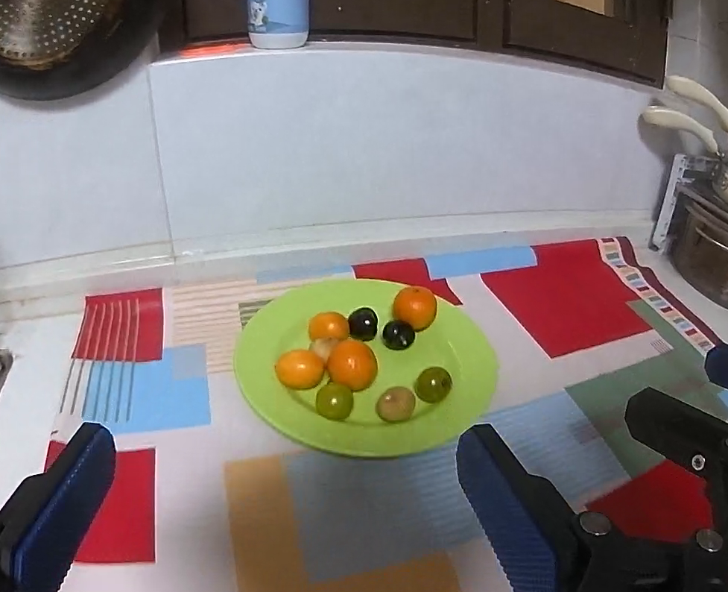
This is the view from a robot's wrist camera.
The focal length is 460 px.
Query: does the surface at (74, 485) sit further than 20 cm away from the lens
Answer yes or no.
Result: No.
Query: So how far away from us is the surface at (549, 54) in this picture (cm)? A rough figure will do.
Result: Somewhere near 52 cm.
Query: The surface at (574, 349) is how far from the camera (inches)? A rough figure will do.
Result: About 17 in.
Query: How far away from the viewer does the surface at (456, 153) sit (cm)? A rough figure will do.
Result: I'd say 49 cm.
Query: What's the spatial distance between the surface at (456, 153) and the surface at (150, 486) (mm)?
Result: Just about 442 mm.
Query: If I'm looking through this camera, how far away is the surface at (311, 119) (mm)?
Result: Looks like 422 mm.
